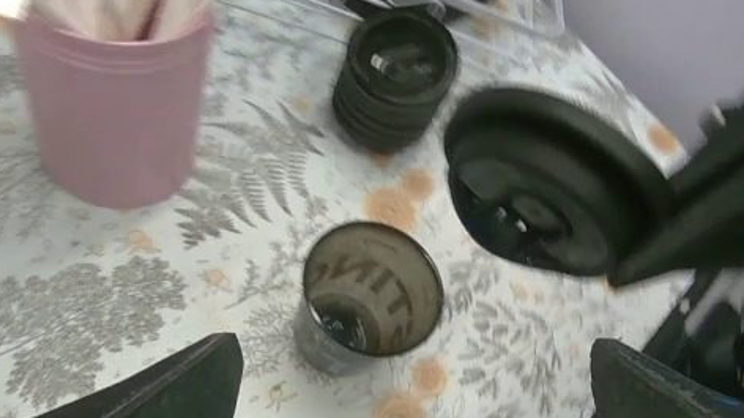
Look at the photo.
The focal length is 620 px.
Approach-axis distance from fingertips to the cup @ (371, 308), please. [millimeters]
191
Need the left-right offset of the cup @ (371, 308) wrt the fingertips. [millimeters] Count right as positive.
-35
